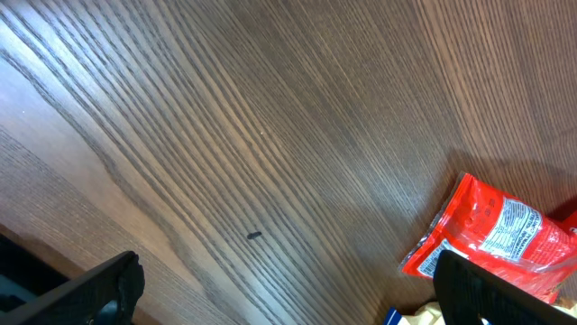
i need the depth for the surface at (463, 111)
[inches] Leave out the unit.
8.3
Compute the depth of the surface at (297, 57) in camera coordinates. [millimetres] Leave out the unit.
189
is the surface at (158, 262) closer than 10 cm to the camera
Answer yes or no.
no
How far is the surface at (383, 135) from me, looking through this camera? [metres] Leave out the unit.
0.216
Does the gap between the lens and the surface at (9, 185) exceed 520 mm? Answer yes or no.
no
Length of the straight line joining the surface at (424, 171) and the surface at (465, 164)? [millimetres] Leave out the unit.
33
